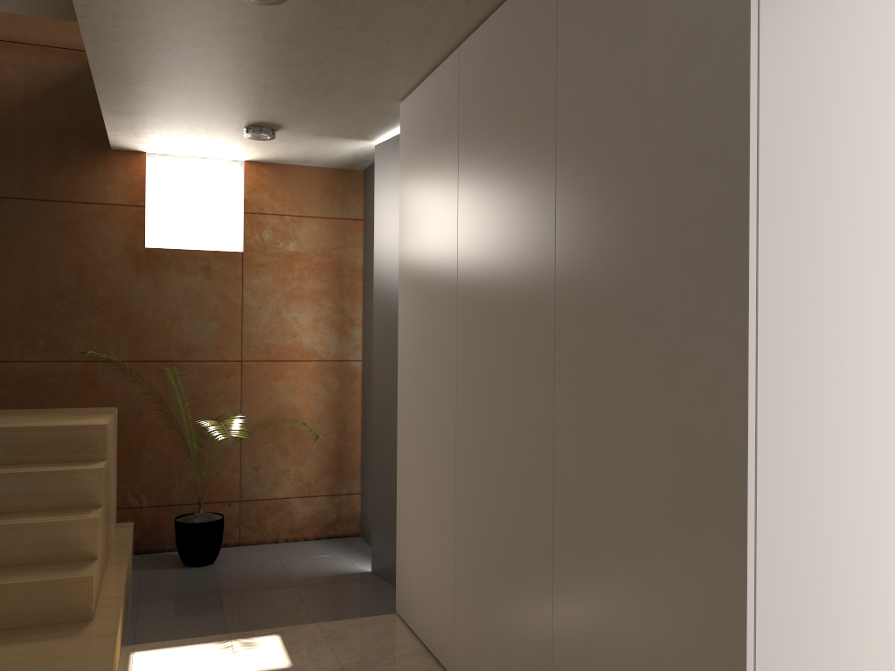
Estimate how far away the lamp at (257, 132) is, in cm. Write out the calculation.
Edges: (243, 131), (275, 134)
Actual span ≈ 18.1 cm
Span in pixels = sqrt((275 - 243)^2 + (134 - 131)^2) = 32 px
Focal length ≈ 780 px
Distance = focal length * actual span / span in pixels = 780 * 18.1 / 32 = 441.2 cm
